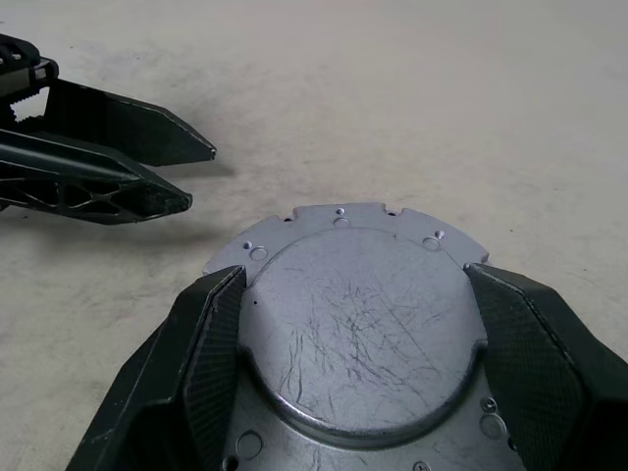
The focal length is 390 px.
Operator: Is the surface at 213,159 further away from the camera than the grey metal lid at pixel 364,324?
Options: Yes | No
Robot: Yes
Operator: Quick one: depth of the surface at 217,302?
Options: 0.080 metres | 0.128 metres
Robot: 0.080 metres
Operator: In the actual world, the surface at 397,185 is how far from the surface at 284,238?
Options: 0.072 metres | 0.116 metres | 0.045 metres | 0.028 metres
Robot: 0.072 metres
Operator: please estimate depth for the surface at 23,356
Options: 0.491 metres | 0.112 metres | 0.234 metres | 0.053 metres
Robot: 0.112 metres
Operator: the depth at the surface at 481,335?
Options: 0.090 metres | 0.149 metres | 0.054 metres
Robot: 0.090 metres
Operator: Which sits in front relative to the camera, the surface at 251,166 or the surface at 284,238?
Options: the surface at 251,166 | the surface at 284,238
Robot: the surface at 284,238
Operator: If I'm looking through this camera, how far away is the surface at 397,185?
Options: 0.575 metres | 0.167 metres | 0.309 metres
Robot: 0.167 metres
